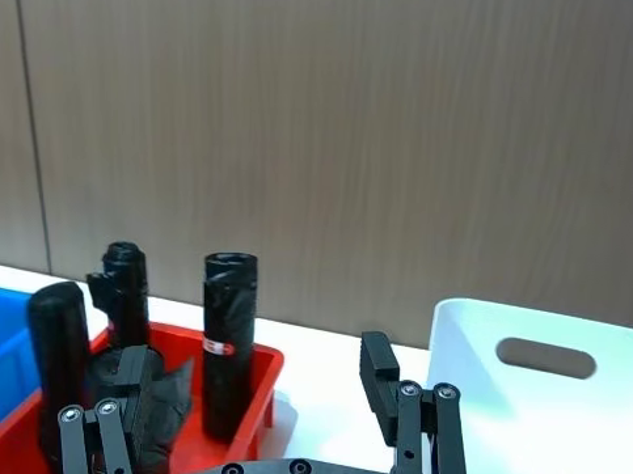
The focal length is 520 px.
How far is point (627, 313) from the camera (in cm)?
51.0
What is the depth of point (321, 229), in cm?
59.5
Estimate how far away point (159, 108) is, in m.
0.617
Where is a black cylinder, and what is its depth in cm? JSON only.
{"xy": [230, 287], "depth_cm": 41.8}
